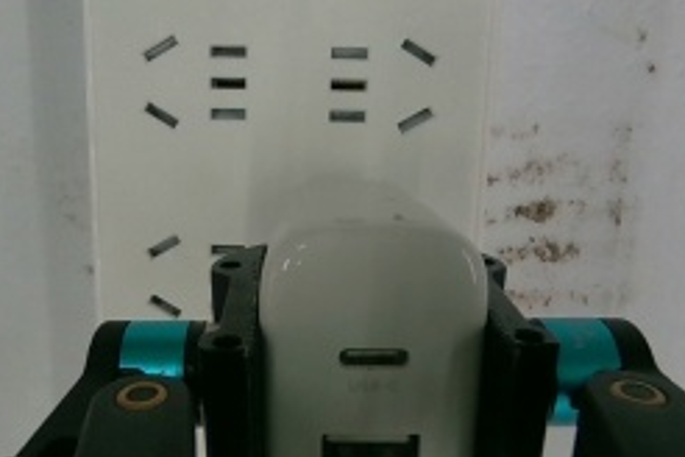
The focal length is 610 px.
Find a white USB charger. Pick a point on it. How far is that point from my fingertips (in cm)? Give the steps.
Where the fingertips would meet: at (336, 296), depth ≈ 11.2 cm
White USB charger: at (374, 399), depth ≈ 8.3 cm
Ahead = object depth − fingertip depth = 8.3 − 11.2 = -2.9 cm
Right of the fingertips ≈ 0.3 cm
Down from the fingertips ≈ 1.2 cm
Distance = √(ahead² + right² + down²) = √((-2.9)² + 0.3² + 1.2²) = 3.2 cm
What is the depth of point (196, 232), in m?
0.132
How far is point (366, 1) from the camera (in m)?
0.122
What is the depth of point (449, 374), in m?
0.082
